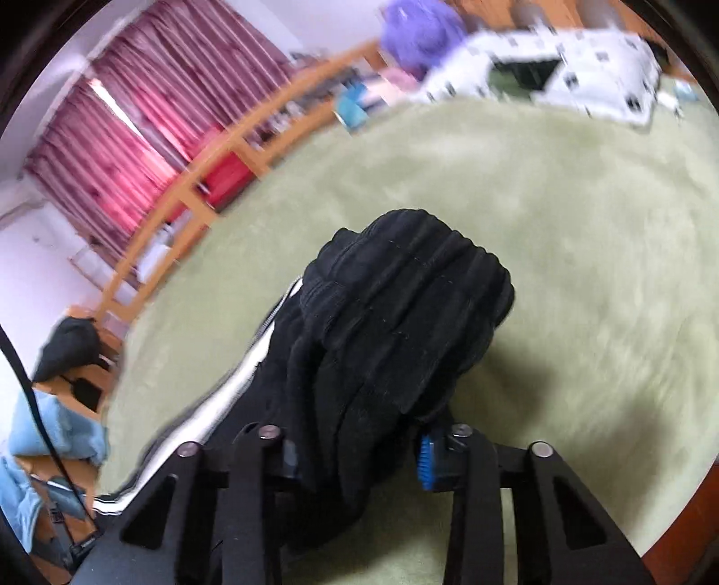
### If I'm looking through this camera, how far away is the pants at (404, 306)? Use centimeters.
9.1

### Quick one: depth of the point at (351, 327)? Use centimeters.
9.0

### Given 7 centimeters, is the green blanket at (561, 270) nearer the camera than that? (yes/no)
no

